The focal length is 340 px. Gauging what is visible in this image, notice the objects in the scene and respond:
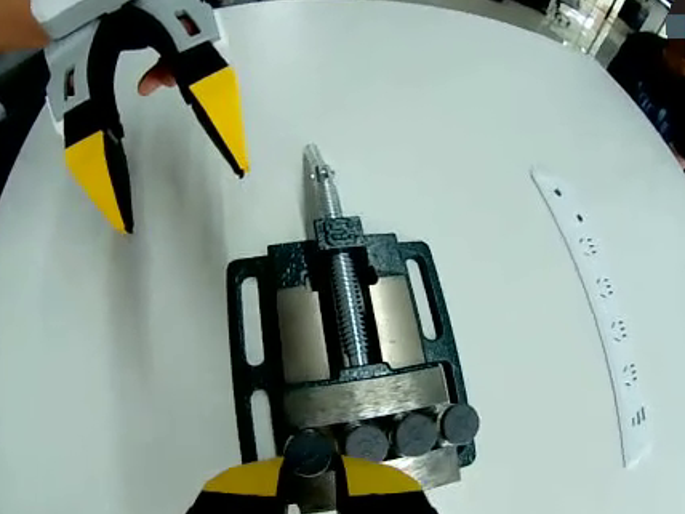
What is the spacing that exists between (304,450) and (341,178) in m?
0.200

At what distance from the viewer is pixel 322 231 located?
0.186m

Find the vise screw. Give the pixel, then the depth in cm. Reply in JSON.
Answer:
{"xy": [332, 208], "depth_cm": 20.1}

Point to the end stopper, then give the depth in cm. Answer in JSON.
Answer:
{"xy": [306, 453], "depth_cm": 11.7}

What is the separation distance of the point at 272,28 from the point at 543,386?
515 millimetres

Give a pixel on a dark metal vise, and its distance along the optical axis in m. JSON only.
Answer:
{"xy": [260, 337], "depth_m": 0.195}

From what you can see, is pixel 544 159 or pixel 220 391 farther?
pixel 544 159

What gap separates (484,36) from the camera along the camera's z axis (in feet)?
1.540

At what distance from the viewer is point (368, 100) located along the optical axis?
31.6 cm

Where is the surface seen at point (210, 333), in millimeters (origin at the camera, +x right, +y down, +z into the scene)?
(-82, 47, 194)

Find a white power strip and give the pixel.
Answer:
(602,305)

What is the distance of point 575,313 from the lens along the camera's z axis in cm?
23.1

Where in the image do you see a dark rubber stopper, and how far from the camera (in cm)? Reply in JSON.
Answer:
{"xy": [418, 433], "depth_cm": 12.4}

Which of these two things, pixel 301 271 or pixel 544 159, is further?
pixel 544 159

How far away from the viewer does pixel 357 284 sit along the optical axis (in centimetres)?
18.2

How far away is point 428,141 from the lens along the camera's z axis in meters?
0.295

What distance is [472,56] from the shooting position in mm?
409

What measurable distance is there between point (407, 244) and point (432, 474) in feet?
0.487

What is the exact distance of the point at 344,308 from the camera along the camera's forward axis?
17.3 cm

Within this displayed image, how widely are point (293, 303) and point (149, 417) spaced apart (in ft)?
0.378

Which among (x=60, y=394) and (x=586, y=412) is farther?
(x=586, y=412)

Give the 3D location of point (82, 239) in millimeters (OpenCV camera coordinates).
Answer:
(-208, -22, 216)
